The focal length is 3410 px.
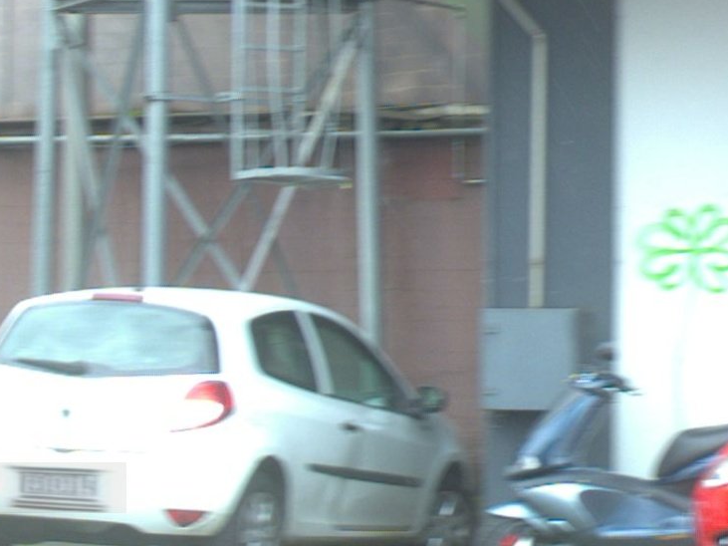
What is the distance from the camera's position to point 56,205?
88.5ft

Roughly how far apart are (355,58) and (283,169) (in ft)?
8.57

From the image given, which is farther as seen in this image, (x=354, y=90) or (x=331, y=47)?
(x=331, y=47)

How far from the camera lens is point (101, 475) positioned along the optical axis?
16.5 meters

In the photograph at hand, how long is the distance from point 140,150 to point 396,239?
2.90m

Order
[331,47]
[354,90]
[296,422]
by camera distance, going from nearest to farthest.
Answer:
1. [296,422]
2. [354,90]
3. [331,47]

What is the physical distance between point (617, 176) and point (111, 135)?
9.01 m

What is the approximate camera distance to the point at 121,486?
16.5 meters

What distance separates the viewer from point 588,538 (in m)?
16.0

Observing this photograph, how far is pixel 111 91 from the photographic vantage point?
25.2 metres

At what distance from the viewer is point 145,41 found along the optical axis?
2683 centimetres

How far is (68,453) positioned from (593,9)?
339 centimetres

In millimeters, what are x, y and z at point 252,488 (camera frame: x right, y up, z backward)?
(-535, -1029, -16411)

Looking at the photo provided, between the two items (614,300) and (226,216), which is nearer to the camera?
(614,300)

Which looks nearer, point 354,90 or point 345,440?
point 345,440

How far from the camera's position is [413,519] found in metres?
18.3

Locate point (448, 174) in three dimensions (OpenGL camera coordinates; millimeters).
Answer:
(626, 725, -25356)

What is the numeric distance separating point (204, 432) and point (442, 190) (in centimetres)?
921

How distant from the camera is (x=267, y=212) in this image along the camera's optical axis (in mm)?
26050

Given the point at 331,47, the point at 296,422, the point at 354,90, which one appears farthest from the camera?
the point at 331,47

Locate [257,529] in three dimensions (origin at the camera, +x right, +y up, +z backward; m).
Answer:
(-0.51, -1.23, -16.53)

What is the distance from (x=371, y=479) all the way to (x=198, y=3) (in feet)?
19.0

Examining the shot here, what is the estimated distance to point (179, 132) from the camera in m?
22.6
